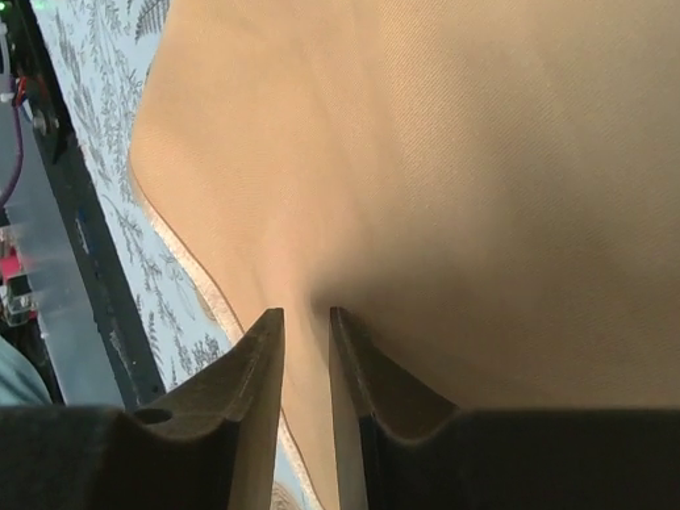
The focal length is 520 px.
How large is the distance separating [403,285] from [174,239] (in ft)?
0.377

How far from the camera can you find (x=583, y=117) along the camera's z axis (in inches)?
3.42

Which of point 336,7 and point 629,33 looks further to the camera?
point 336,7

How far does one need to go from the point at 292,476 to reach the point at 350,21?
0.169 metres

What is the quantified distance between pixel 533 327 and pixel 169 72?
151 mm

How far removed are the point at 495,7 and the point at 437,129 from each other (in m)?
0.025

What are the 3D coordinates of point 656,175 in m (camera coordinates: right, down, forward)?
(0.048, -0.012, 0.081)

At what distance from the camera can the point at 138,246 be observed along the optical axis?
0.284m

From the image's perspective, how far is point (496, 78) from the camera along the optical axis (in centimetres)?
9.6

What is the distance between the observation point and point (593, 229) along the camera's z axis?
0.295 ft

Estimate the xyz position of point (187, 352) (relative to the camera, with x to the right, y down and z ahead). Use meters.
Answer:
(-0.080, 0.051, 0.265)

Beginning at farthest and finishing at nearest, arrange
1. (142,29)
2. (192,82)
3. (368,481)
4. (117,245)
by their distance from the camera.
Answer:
(117,245) > (142,29) > (192,82) > (368,481)

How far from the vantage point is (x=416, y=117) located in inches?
4.40

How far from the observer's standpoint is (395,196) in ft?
0.400

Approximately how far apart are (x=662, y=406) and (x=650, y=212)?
0.033 m

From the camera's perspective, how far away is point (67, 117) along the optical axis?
13.55 inches

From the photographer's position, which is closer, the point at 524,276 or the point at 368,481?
the point at 368,481

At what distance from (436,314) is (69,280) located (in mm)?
448

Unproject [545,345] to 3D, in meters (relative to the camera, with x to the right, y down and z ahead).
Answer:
(0.040, 0.017, 0.102)

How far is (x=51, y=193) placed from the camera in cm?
43.9

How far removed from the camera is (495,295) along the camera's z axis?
0.354 ft

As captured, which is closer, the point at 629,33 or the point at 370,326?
the point at 629,33

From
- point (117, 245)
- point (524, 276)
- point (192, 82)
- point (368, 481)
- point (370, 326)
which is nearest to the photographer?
point (368, 481)
